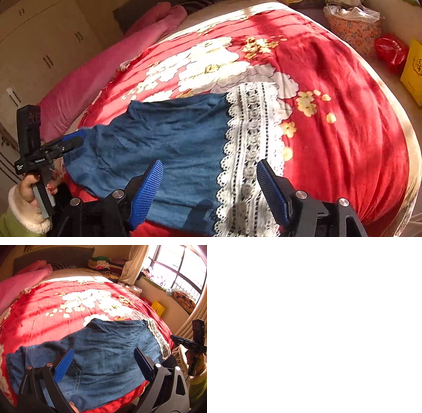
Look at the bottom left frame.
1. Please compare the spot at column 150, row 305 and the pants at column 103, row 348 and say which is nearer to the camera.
pants at column 103, row 348
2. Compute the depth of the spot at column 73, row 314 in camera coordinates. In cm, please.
26.3
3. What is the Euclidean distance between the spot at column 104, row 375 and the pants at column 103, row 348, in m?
0.068
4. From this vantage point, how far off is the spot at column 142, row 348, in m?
0.226
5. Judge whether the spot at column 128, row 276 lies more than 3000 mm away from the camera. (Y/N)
N.
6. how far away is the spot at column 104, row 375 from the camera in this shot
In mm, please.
153
